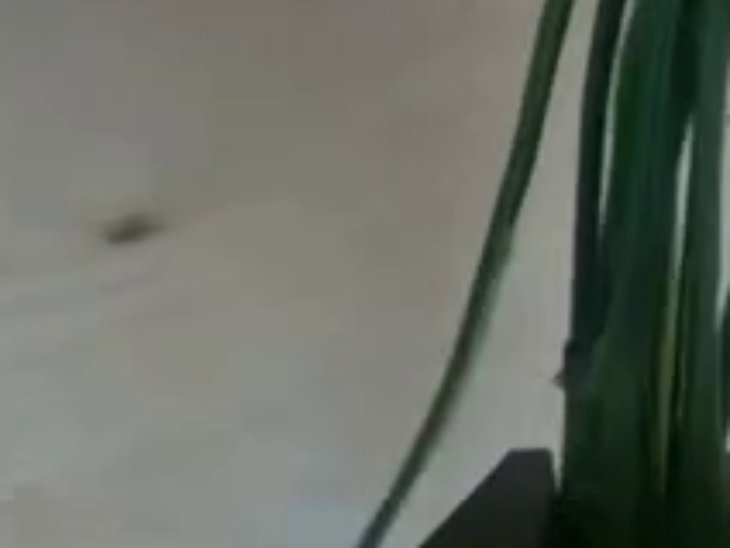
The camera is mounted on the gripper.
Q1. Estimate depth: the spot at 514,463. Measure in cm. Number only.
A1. 9.9

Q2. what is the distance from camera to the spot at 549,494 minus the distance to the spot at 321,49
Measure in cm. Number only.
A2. -3.0

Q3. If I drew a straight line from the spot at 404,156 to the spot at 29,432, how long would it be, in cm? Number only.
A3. 6.1

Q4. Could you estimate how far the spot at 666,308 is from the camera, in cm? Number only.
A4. 8.6

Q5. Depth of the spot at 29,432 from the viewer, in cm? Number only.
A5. 15.0

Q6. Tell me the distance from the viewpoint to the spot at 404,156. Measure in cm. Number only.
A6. 13.2

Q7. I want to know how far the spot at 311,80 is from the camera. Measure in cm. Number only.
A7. 12.3

